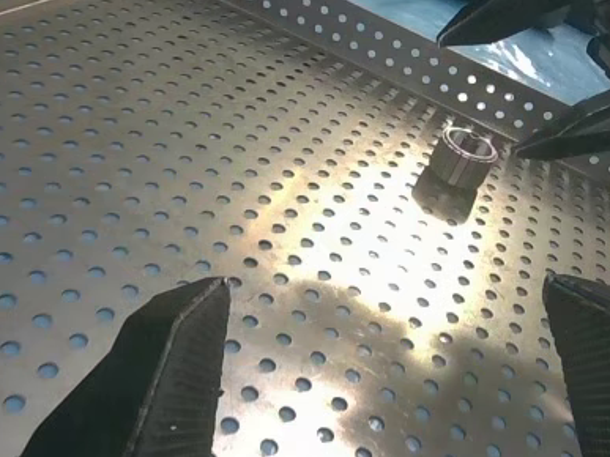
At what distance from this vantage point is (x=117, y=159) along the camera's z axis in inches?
11.37

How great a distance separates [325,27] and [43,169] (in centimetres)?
26.3

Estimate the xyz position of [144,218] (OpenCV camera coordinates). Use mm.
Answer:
(-69, -4, 266)

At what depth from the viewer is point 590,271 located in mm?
339

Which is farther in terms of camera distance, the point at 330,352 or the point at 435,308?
the point at 435,308

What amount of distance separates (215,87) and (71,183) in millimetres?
130

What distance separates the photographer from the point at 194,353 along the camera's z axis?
0.084m

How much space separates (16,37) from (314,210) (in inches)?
7.62

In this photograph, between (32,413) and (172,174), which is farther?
(172,174)

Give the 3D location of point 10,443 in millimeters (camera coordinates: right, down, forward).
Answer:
(-84, 61, 175)

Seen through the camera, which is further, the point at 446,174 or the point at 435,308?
the point at 446,174

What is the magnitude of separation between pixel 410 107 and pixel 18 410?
1.071ft

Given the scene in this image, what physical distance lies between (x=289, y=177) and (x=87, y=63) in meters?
0.131

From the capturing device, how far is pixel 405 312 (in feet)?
0.895

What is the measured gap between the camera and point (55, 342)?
0.675ft

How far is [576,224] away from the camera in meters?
0.377

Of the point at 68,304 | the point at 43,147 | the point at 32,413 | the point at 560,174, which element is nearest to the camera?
the point at 32,413

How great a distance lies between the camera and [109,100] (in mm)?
326

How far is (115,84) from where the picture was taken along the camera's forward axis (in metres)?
0.338

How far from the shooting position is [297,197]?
0.315 m

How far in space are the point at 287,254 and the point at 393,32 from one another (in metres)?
0.240

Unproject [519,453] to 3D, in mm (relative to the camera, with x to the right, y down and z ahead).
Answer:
(80, 85, 227)

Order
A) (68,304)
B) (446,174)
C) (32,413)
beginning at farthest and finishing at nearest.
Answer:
(446,174) → (68,304) → (32,413)
